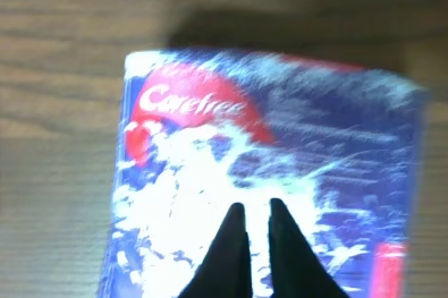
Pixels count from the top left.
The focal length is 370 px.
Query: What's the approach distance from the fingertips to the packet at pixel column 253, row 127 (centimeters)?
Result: 4.8 cm.
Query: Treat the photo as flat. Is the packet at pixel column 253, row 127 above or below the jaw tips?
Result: Above.
